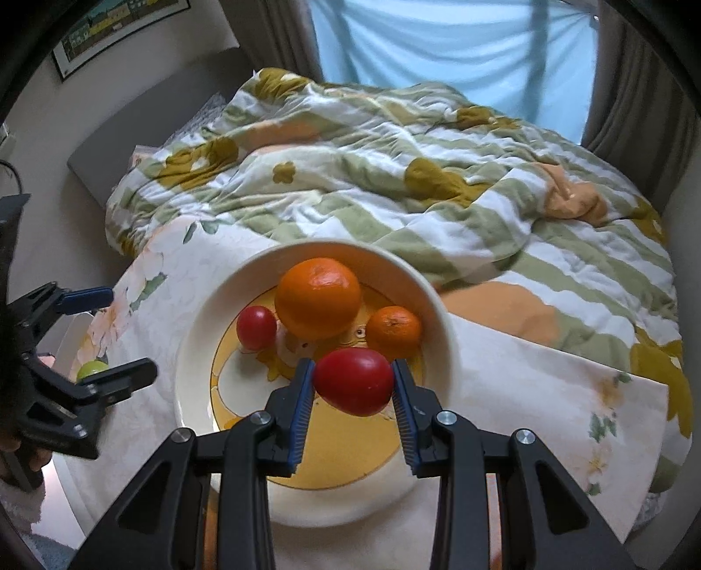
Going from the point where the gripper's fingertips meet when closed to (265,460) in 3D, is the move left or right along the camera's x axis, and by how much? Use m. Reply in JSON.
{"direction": "left", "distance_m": 0.024}

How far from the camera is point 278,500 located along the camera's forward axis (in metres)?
0.13

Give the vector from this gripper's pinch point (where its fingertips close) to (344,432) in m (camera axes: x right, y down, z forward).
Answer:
(-0.005, 0.049, 0.030)

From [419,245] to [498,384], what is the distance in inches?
10.49

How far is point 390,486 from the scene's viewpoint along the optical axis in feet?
0.39

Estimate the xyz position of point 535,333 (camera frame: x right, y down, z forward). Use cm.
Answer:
(24.8, 4.6, 30.0)

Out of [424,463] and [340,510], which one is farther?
[340,510]

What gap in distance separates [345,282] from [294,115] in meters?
0.73

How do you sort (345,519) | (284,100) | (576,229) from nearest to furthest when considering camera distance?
(345,519), (576,229), (284,100)

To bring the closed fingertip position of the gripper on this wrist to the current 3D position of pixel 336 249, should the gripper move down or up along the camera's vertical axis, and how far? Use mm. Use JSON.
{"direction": "up", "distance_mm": 74}

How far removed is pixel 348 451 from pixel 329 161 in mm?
600

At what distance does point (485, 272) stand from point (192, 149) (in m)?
1.02

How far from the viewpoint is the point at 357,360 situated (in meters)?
0.10

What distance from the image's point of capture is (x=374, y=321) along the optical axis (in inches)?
6.55

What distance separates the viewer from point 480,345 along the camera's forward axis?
0.19 meters

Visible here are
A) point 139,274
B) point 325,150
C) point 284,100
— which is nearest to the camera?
point 139,274

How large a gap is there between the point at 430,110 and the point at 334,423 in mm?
909

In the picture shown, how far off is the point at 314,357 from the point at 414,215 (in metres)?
0.40

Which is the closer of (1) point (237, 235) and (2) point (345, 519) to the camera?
(2) point (345, 519)

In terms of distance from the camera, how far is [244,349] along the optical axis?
200mm

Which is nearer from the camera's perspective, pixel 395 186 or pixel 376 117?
pixel 395 186

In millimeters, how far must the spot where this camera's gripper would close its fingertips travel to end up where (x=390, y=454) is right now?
66

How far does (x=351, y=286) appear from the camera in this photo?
0.564 ft

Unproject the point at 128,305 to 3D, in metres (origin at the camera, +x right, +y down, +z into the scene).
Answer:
(-0.291, 0.008, 0.263)

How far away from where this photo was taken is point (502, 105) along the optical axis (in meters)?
0.82

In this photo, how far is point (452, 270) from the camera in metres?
0.38

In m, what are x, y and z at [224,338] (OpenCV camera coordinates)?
(-0.106, 0.033, 0.205)
